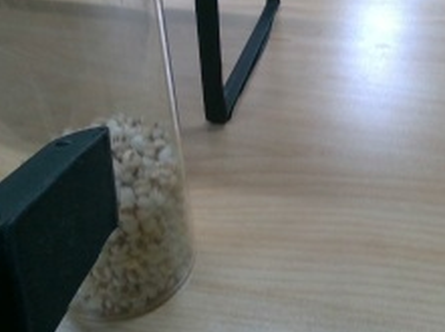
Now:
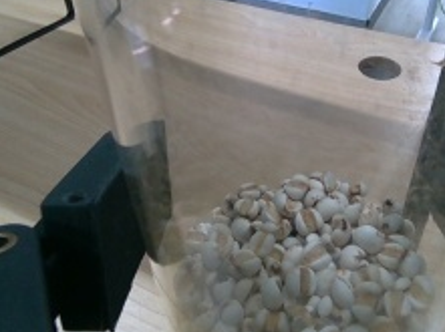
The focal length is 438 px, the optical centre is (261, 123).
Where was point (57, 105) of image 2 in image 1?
out of view
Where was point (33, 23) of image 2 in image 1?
out of view
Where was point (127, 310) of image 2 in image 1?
out of view
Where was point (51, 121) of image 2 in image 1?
out of view
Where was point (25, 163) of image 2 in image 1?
out of view
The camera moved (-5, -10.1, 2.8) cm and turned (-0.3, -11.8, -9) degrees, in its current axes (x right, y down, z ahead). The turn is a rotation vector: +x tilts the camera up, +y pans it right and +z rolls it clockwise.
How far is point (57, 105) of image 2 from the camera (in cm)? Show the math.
Match in image 1: out of view, so can't triangulate
Depth ≈ 40.0 cm
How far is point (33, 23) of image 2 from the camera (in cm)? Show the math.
Match in image 1: out of view, so can't triangulate
Depth ≈ 54.1 cm
